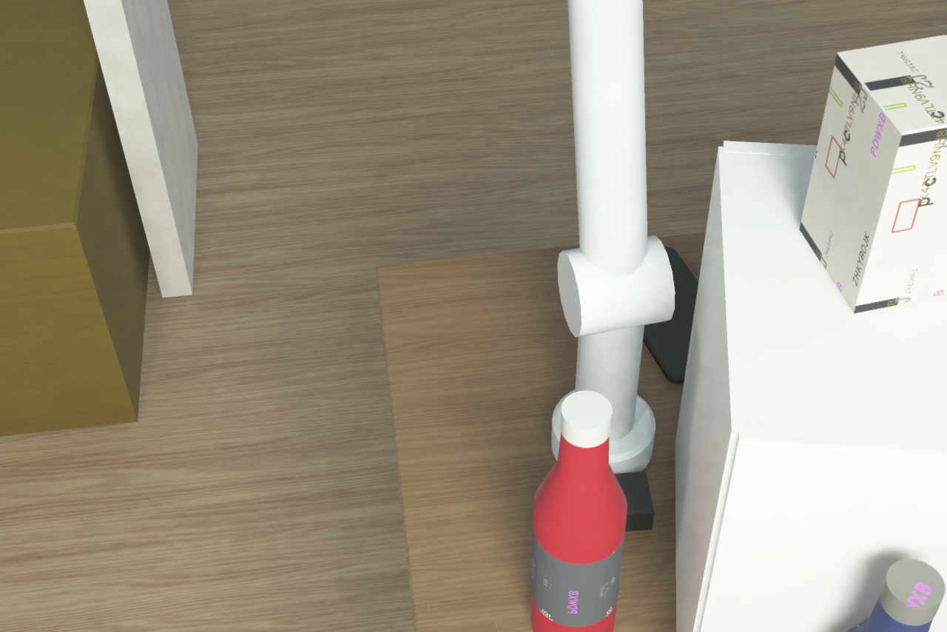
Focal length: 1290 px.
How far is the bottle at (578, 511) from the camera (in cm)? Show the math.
Real span ≈ 5.8 cm
Edge pixels: (534, 510), (626, 513)
Apparent span = √((626 − 534)² + (513 − 510)²) = 92 px
Distance from the camera = focal length × real span ÷ apparent span = 1290 × 5.8 ÷ 92 = 81.3 cm
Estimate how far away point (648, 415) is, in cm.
101.2
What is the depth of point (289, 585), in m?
1.730
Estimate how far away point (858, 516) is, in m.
0.690
